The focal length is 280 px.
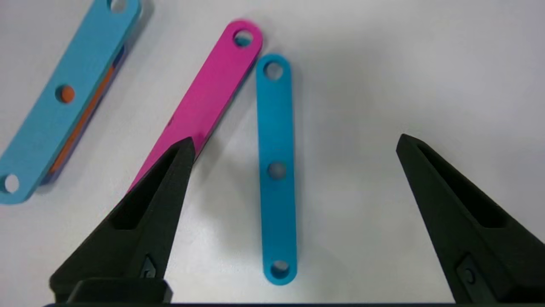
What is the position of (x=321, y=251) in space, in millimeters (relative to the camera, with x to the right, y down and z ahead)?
(25, 51, 149)

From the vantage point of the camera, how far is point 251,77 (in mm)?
147

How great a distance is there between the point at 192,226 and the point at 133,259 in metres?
0.078

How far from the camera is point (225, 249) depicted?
148mm

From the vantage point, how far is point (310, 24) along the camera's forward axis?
5.83 inches

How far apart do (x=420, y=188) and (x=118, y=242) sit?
10.4 centimetres

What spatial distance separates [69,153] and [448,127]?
204 mm

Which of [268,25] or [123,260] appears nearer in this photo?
[123,260]

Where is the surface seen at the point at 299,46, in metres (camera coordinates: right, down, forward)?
(0.013, -0.059, 0.148)

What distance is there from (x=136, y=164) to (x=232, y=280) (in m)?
0.080

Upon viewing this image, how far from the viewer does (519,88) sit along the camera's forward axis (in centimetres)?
15.3

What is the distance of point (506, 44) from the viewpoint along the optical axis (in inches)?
6.00

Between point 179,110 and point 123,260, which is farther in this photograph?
point 179,110

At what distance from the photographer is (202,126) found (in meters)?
0.135

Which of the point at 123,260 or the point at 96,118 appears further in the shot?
the point at 96,118

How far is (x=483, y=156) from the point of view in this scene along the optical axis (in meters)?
0.152

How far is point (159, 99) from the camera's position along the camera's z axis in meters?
0.146

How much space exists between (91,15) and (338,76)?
12.6 centimetres

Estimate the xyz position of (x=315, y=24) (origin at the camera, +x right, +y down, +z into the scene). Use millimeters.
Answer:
(22, -71, 148)

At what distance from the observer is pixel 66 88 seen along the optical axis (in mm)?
136

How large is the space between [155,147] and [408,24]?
0.148m
